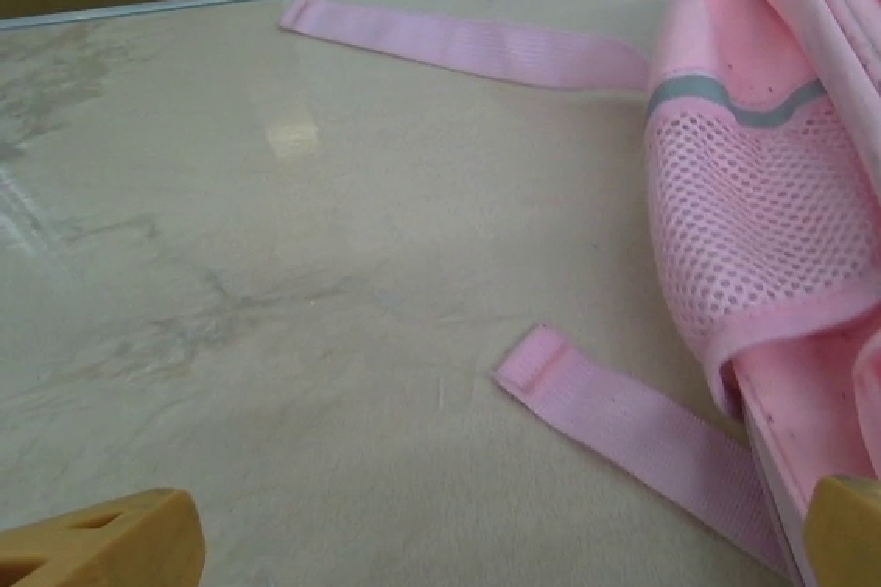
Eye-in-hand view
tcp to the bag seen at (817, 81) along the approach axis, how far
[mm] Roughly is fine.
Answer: ~113 millimetres.
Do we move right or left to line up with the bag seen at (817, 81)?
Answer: Right.
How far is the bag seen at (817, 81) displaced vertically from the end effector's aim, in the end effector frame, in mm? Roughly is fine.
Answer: Up 49 millimetres.
